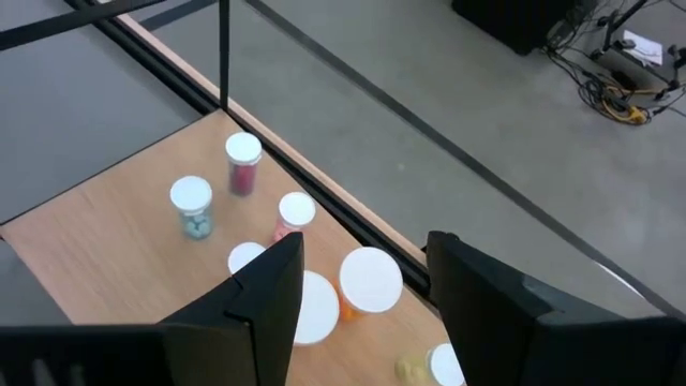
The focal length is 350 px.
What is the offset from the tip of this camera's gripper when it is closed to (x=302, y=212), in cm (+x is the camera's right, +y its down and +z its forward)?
(-3.7, -0.4, 13.8)

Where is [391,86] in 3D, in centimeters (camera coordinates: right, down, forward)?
(26.2, -53.5, 176.7)

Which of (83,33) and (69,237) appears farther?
(83,33)

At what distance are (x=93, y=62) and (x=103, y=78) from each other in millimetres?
26

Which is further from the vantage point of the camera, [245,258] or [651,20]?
[651,20]

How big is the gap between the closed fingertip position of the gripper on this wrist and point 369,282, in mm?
128

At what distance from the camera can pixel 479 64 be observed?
80.75 inches

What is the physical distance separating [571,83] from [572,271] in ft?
4.464

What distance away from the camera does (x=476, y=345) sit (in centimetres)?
8.0

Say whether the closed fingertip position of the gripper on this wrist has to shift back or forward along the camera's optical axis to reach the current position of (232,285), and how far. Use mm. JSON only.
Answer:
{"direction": "back", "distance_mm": 38}

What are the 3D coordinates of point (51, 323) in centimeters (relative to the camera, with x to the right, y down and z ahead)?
(-22.1, 10.1, 26.5)

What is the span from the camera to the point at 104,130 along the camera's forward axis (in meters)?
0.349

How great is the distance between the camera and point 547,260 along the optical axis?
4.883 ft

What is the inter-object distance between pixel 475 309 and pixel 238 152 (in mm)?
214

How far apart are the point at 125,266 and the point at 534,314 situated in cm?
27.6

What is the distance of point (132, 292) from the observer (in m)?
0.249

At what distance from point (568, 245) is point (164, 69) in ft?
5.690

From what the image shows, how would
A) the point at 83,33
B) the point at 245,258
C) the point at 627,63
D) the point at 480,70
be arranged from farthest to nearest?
the point at 627,63
the point at 480,70
the point at 83,33
the point at 245,258

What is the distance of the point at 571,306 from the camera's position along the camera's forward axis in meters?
0.063

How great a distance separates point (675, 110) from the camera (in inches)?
93.08

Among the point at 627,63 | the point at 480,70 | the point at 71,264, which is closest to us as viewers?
the point at 71,264

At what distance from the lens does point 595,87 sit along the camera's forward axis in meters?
2.226

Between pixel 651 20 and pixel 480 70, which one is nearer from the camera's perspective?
pixel 480 70

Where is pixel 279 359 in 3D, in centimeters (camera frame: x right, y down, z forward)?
(-1.3, 3.6, 7.5)

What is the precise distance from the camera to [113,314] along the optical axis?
0.240 metres

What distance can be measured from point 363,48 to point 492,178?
93.9 centimetres

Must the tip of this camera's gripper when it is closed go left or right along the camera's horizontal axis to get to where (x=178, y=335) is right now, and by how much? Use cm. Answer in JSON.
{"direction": "left", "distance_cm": 2.7}
